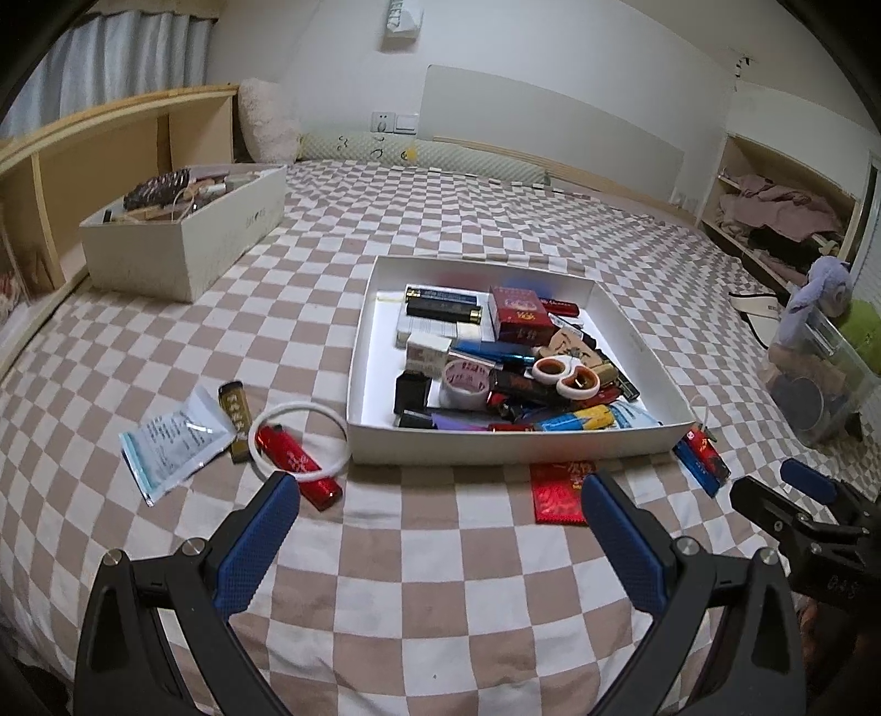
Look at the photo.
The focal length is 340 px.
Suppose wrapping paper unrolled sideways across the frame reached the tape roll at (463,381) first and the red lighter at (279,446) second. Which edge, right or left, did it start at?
Right.

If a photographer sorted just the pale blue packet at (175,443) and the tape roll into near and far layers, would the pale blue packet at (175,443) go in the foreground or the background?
The foreground.

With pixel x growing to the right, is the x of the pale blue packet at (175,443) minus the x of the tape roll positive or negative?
Negative.

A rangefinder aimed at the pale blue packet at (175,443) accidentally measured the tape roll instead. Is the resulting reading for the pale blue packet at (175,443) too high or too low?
Too high.

